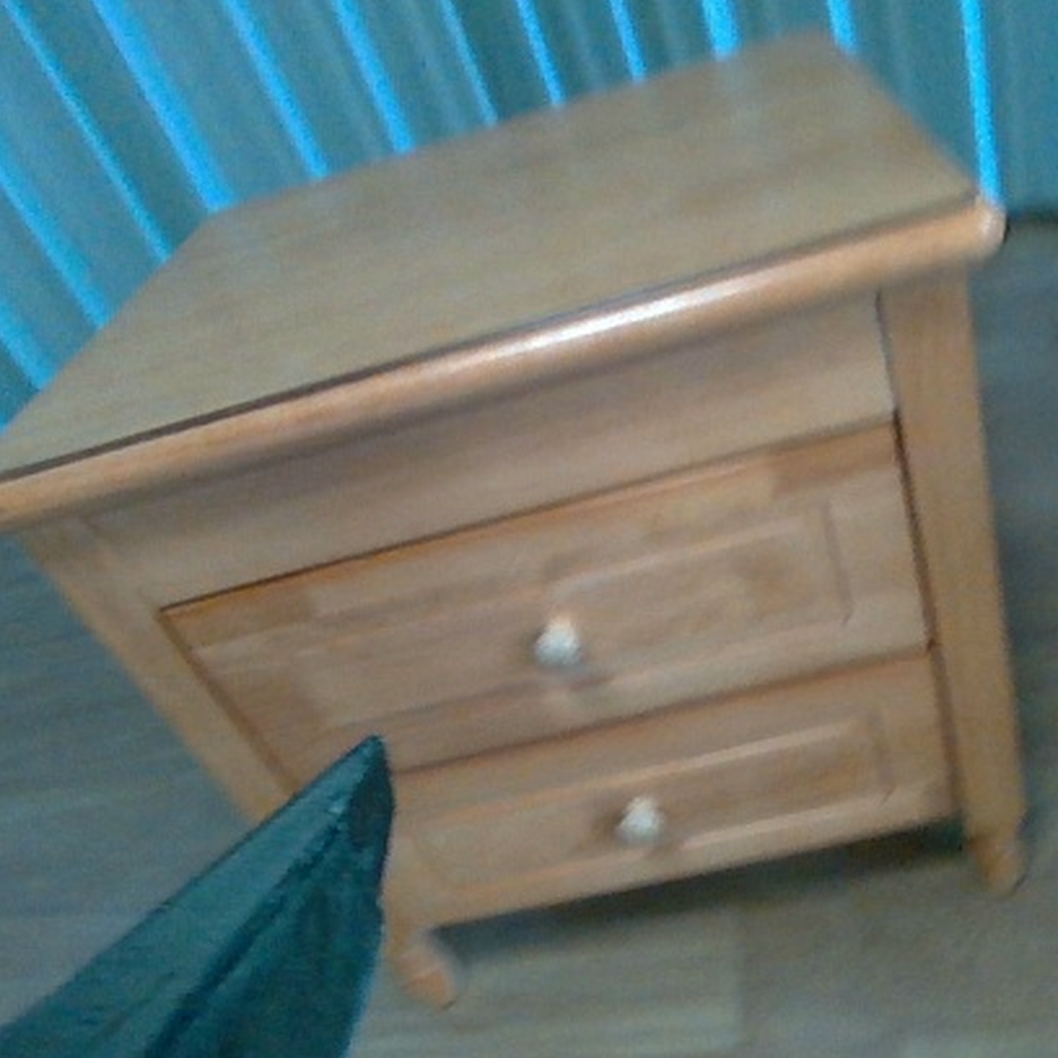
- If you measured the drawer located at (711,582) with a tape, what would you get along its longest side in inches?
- ~14.5 inches.
